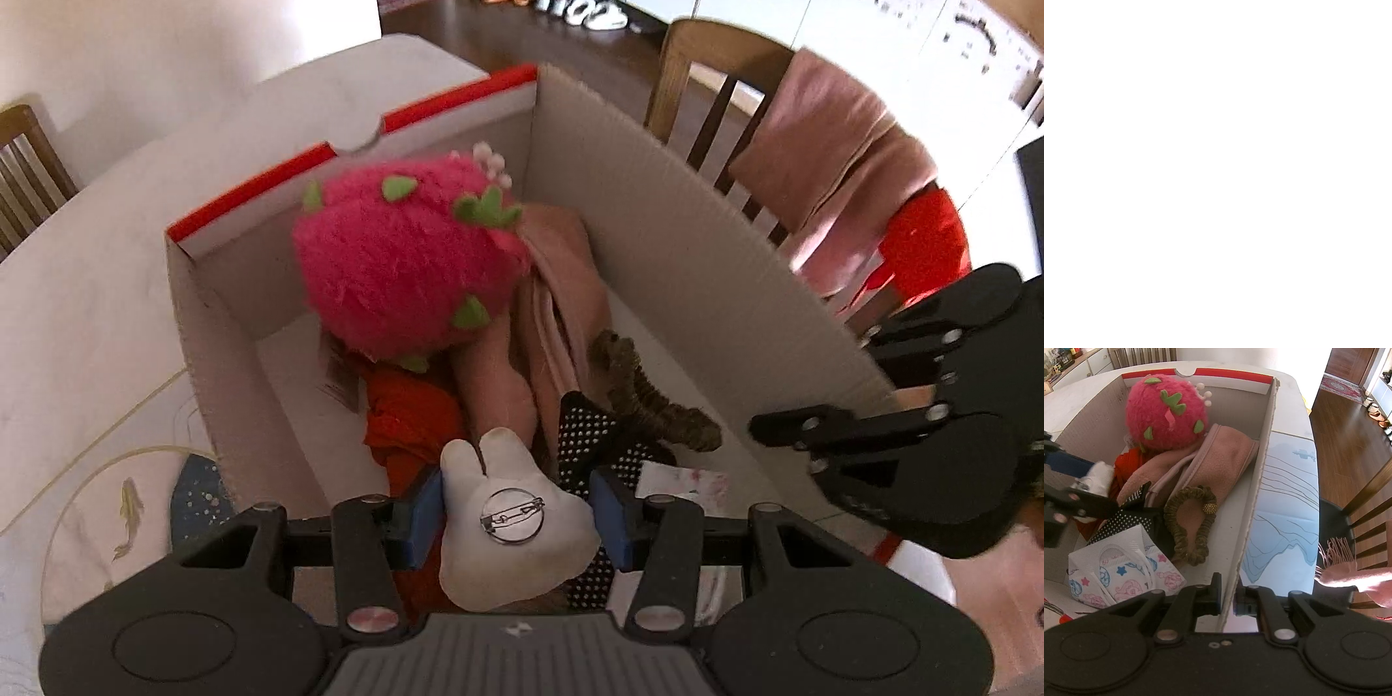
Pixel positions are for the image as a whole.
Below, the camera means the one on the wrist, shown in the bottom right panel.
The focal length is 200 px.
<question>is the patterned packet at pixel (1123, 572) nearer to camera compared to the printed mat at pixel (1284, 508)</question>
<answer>yes</answer>
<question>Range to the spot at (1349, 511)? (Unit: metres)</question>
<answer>0.564 metres</answer>
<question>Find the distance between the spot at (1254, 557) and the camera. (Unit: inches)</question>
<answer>8.1 inches</answer>
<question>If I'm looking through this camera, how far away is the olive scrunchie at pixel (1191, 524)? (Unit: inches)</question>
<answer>7.5 inches</answer>
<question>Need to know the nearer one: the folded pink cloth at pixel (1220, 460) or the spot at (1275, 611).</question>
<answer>the spot at (1275, 611)</answer>
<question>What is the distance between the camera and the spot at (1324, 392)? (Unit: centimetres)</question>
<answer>182.0 centimetres</answer>
